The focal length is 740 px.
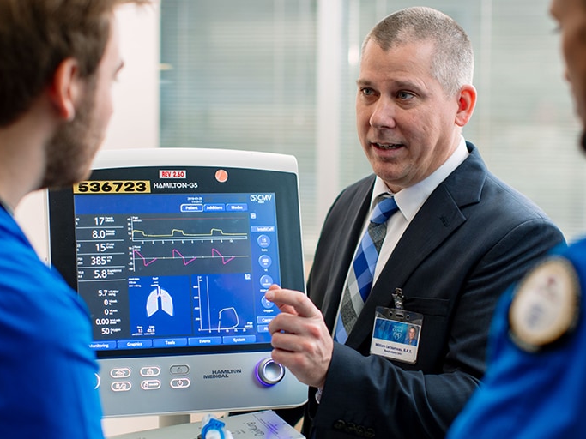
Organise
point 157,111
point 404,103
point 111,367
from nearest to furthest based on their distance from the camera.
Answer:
1. point 111,367
2. point 404,103
3. point 157,111

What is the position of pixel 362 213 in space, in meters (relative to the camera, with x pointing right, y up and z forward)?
(0.18, 0.02, 1.93)

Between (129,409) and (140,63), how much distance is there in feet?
7.36

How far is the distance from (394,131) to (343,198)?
328 mm

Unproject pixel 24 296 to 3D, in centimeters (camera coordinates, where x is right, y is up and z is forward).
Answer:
(-30, -9, 82)

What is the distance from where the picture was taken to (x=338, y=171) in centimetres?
370

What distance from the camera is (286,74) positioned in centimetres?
376

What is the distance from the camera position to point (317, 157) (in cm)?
371

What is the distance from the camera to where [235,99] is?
150 inches

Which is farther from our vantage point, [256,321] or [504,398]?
[256,321]

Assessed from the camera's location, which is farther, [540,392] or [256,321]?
[256,321]

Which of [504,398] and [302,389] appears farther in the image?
[302,389]

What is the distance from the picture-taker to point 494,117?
3.52 meters

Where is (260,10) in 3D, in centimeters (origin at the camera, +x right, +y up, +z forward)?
(-17, 106, 375)

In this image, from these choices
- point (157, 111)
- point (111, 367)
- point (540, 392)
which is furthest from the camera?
point (157, 111)

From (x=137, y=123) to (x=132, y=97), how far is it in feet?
0.39

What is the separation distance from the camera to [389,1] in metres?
3.59

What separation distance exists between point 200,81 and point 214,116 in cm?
19

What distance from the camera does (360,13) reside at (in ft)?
11.9

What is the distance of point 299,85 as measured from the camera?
3752 millimetres

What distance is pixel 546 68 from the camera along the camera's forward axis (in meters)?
3.45

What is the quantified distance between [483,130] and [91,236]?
2467 mm

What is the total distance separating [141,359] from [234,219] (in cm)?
34
